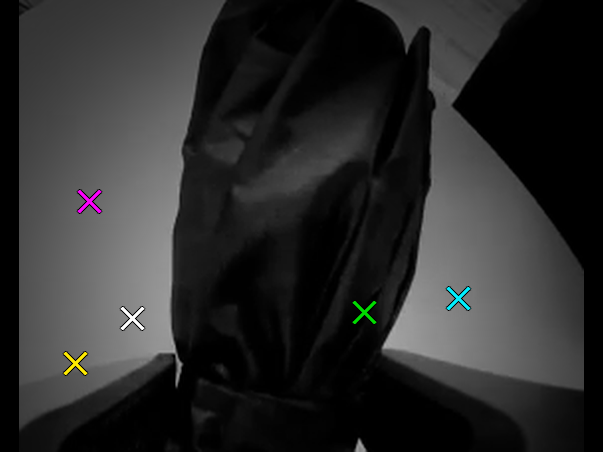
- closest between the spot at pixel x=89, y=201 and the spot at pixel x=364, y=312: the spot at pixel x=364, y=312
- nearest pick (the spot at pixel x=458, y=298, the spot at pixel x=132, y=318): the spot at pixel x=132, y=318
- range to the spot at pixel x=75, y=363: 118 mm
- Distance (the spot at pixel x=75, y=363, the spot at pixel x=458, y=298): 203 mm
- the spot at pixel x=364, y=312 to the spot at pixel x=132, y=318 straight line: 113 mm
